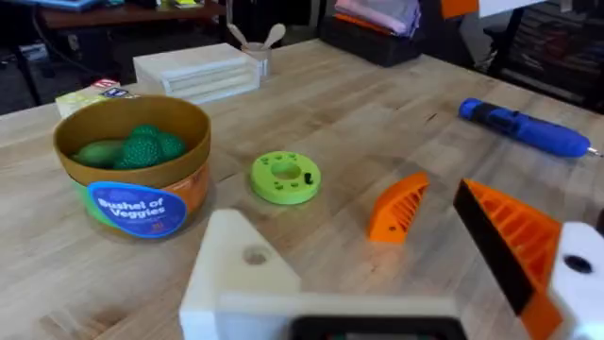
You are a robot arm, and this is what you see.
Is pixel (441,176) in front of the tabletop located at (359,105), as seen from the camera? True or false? True
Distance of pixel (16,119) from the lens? Approx. 49.7 cm
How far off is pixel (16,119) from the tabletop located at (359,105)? Approx. 54.7 cm
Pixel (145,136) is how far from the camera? Approx. 30.9 cm
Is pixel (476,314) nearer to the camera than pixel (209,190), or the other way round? Pixel (476,314)
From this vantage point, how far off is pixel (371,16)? Approx. 83.8 cm
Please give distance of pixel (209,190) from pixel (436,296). Approx. 27.5 cm
